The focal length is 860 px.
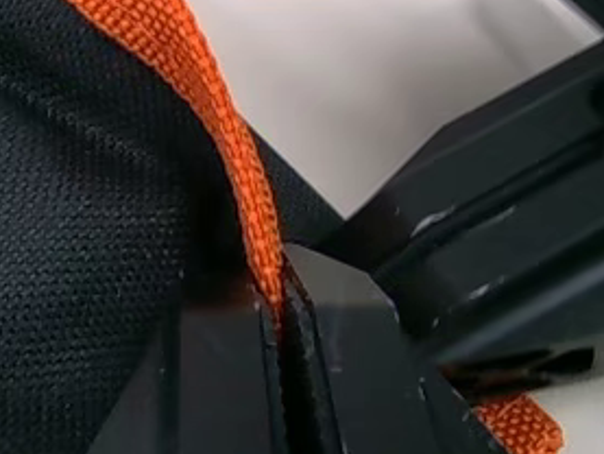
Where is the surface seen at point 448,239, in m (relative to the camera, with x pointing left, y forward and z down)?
(-0.016, 0.100, 0.001)

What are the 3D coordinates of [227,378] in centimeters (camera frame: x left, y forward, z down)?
(0.6, 6.8, 1.2)

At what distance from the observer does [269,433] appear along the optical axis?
0.065 m

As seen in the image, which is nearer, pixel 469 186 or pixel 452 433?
pixel 452 433

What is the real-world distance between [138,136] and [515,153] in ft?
0.145

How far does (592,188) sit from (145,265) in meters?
0.051

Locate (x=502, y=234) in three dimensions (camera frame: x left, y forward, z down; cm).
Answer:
(-2.2, 9.9, 0.1)

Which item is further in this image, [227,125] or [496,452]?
[227,125]

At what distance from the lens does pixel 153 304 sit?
0.092 meters

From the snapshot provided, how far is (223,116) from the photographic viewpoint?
0.092m

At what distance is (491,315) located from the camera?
96 mm

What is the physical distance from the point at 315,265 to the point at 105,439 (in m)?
0.032

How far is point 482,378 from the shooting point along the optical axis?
0.332ft

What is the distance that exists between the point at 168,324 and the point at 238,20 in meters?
0.087

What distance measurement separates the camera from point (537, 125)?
0.105m

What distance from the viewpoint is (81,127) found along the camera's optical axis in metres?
0.102

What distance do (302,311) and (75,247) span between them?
2.8 cm

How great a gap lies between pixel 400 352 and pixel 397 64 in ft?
0.279

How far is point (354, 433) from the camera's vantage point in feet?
0.214

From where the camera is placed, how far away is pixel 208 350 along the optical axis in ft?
0.231
